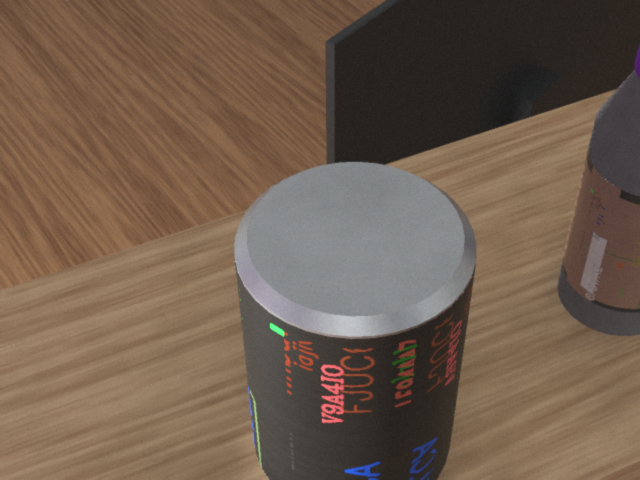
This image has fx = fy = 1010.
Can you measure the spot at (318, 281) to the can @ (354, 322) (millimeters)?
18 millimetres
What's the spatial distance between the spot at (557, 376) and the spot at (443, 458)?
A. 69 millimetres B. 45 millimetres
A
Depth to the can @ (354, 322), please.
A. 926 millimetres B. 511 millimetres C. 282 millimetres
C
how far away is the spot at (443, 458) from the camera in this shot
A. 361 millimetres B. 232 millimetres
A
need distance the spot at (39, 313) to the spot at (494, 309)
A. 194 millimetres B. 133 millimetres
A
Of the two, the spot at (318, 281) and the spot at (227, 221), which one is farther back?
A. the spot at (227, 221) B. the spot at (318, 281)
A
